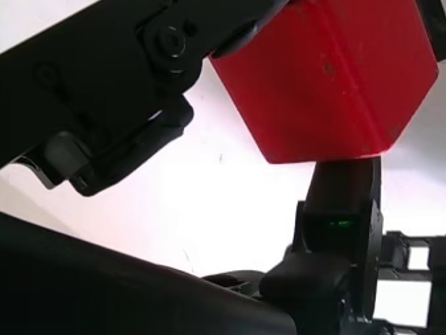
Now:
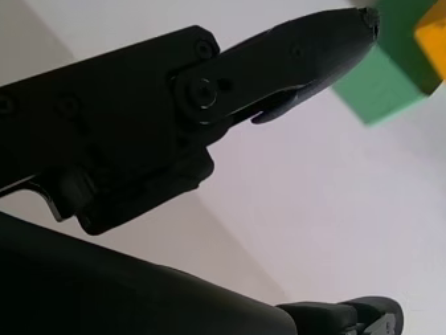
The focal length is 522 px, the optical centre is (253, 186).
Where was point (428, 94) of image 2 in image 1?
out of view
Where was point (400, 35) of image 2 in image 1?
out of view
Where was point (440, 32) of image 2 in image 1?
out of view
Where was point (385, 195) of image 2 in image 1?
hidden
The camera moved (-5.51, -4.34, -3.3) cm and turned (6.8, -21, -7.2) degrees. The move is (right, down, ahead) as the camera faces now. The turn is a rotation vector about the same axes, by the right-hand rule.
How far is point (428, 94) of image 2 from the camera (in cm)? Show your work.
Match in image 1: out of view, so can't triangulate
Depth ≈ 23.7 cm
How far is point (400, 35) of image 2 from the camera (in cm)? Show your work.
Match in image 1: out of view, so can't triangulate
Depth ≈ 23.7 cm
